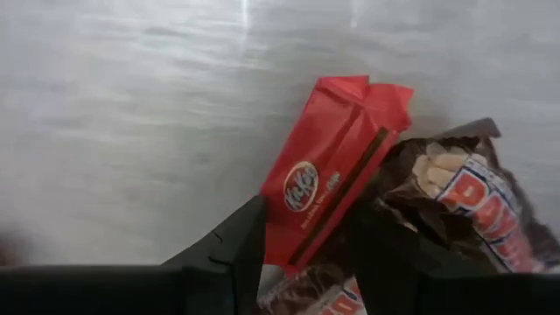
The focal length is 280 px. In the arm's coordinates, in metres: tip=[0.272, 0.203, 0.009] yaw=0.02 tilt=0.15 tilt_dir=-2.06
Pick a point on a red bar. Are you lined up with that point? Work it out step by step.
Red bar: pixel (328, 189)
Where the gripper would land: (307, 206)
Offset right in the image ≈ 0.006 m
Offset up in the image ≈ 0.012 m
Image right, in the arm's axes = (cos(yaw), sin(yaw)) = (cos(0.02), sin(0.02)) = (1.000, 0.020)
Image up, in the arm's axes = (-sin(yaw), cos(yaw)) = (-0.020, 1.000)
Move = offset right × image right + offset up × image up = 0.006 × (1.000, 0.020) + 0.012 × (-0.020, 1.000) = (0.006, 0.012) m
New position = tip + move = (0.272, 0.203) + (0.006, 0.012) = (0.278, 0.215) m
Length of the move = √(0.006² + 0.012²) = 0.013 m
Lined up (within 0.02 m)? 0.013 < 0.02, so yes
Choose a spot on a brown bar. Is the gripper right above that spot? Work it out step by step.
Brown bar: pixel (473, 210)
Where the gripper would land: (307, 206)
Offset right in the image ≈ 0.050 m
Offset up in the image ≈ 0.012 m
Image right, in the arm's axes = (cos(yaw), sin(yaw)) = (cos(0.02), sin(0.02)) = (1.000, 0.020)
Image up, in the arm's axes = (-sin(yaw), cos(yaw)) = (-0.020, 1.000)
Move = offset right × image right + offset up × image up = 0.050 × (1.000, 0.020) + 0.012 × (-0.020, 1.000) = (0.050, 0.013) m
New position = tip + move = (0.272, 0.203) + (0.050, 0.013) = (0.322, 0.216) m
Length of the move = √(0.050² + 0.013²) = 0.052 m
Lined up (within 0.02 m)? 0.052 ≥ 0.02, so no
